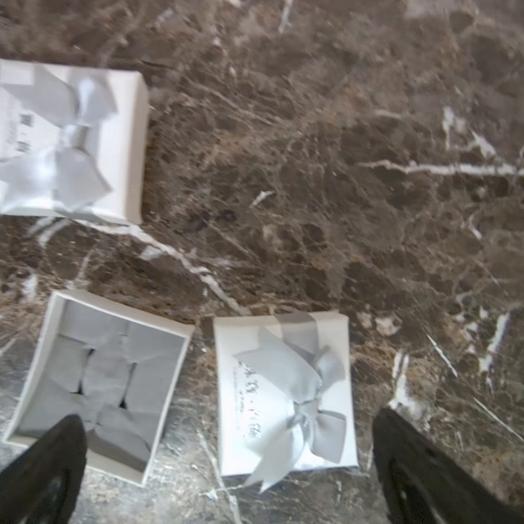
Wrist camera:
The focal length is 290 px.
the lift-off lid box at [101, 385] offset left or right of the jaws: Left by 67 millimeters.
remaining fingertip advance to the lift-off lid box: 47 millimeters.
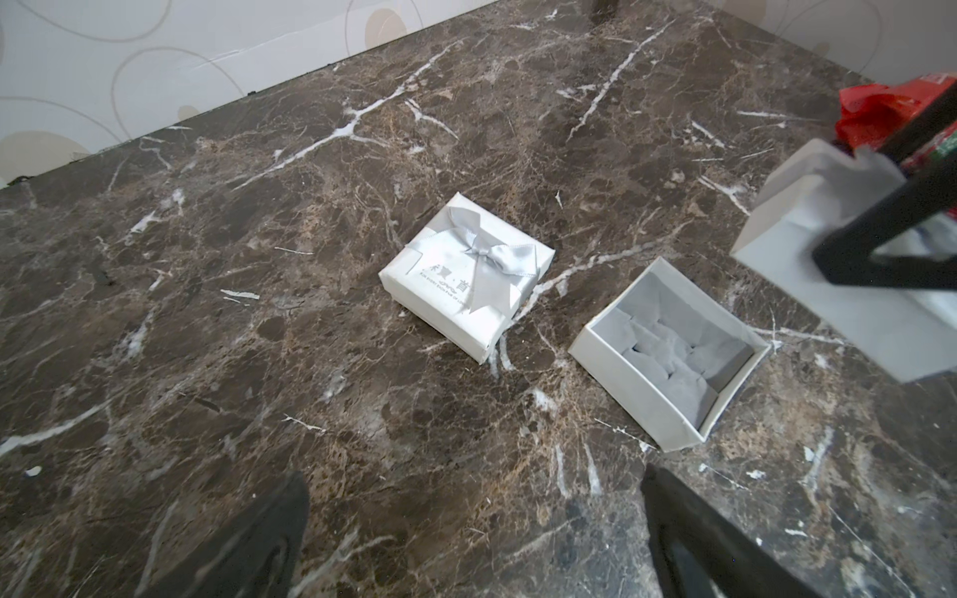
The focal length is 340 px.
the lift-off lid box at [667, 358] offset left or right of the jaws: Right by 104 millimeters.
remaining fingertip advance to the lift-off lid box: 85 millimeters.
